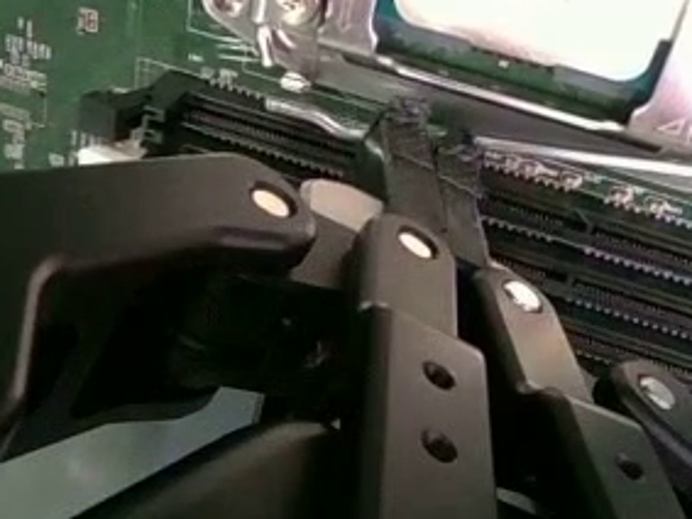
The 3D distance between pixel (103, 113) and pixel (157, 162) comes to 5.4 centimeters.
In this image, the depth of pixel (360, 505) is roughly 7.3 centimeters.
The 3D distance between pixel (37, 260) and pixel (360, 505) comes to 3.5 centimeters.
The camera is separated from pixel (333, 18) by 14.8 centimeters.
